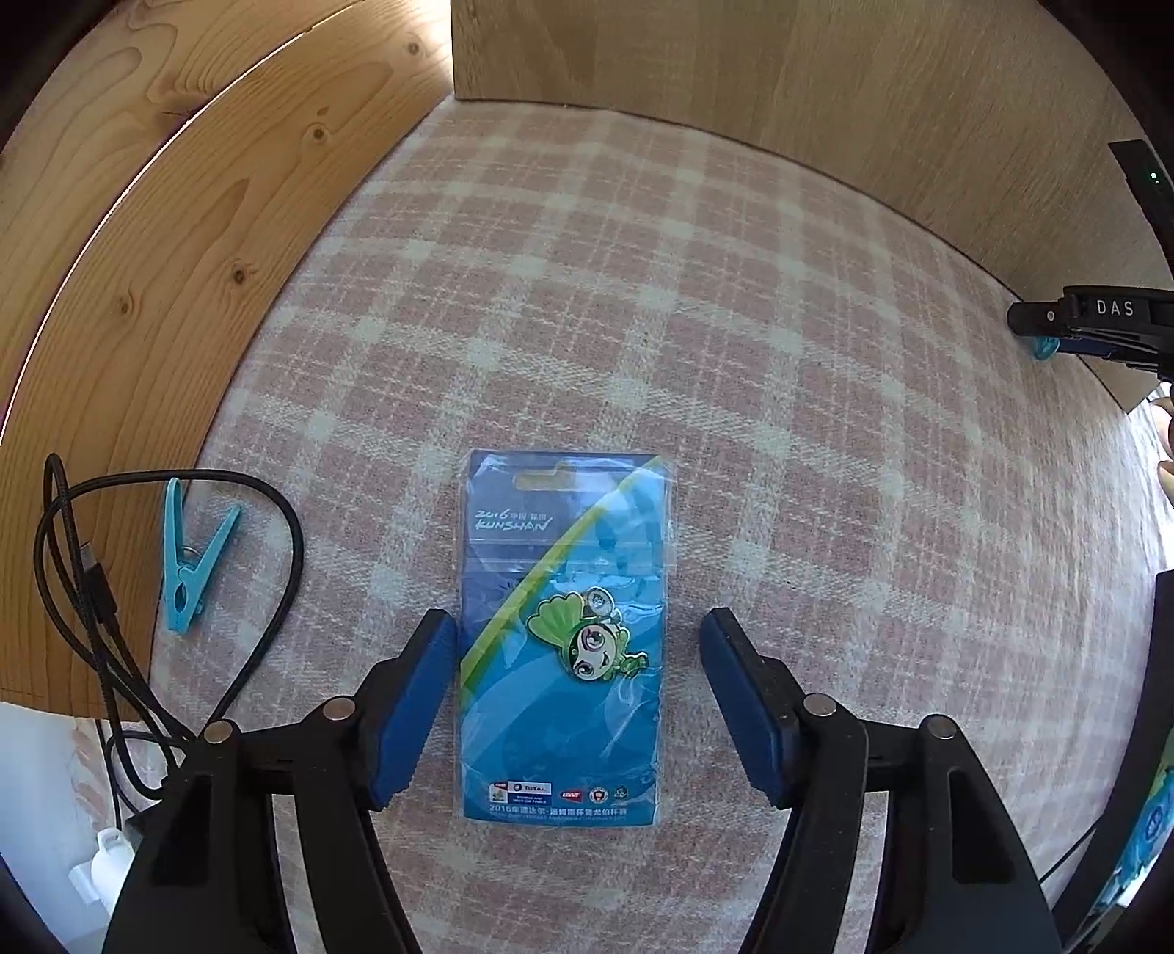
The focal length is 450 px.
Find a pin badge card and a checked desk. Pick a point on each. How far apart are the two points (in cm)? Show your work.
Pin badge card: pixel (563, 639), depth ≈ 10.9 cm
Checked desk: pixel (808, 456), depth ≈ 12.9 cm
Difference in the image plane ≈ 9.0 cm
Depth difference = 12.9 − 10.9 = 2.0 cm
Total distance = √(difference in the image plane² + depth difference²) = √(9.0² + 2.0²) = 9.2 cm
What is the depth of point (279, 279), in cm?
14.6
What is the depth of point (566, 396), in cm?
13.4
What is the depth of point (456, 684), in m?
0.111
